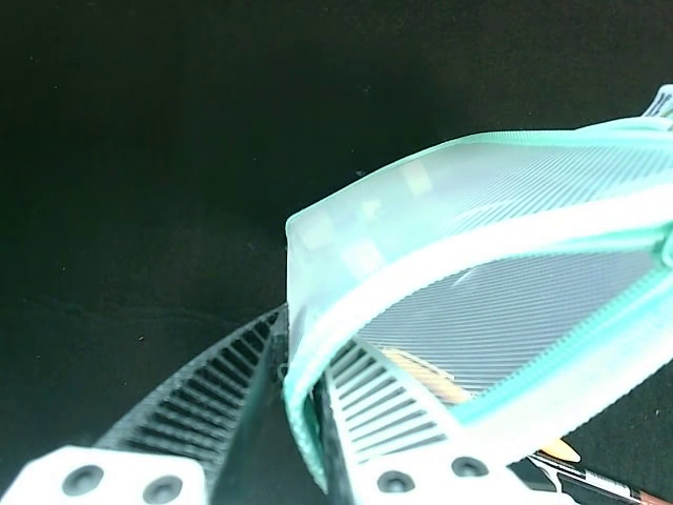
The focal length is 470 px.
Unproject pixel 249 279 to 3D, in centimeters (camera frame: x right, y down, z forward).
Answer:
(-5.2, 1.5, 28.7)

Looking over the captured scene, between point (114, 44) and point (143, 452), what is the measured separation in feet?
0.957

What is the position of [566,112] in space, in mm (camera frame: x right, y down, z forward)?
(144, -89, 299)

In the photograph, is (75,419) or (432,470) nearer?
(432,470)

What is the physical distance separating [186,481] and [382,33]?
291mm

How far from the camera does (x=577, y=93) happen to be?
30.0 cm

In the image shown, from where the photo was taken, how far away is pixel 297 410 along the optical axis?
113 mm

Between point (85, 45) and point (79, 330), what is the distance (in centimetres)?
17.7

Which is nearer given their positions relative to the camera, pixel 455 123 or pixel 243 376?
pixel 243 376

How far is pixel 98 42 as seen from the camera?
0.299 metres

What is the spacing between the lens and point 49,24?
0.301 meters

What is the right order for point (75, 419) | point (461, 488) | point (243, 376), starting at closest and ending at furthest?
point (461, 488)
point (243, 376)
point (75, 419)

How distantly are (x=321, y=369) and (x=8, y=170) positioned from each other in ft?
0.924

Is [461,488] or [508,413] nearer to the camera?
[461,488]

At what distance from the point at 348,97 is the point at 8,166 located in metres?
0.214

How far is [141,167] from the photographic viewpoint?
0.291 meters

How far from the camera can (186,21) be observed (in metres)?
0.300

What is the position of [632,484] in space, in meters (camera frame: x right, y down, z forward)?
(0.178, 0.138, 0.284)

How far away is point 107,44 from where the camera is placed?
299mm

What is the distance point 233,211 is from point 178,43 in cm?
11.2

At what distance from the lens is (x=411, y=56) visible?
0.298 metres

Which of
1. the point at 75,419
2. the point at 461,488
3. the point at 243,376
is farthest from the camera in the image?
the point at 75,419

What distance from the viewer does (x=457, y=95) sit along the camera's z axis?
0.297 metres
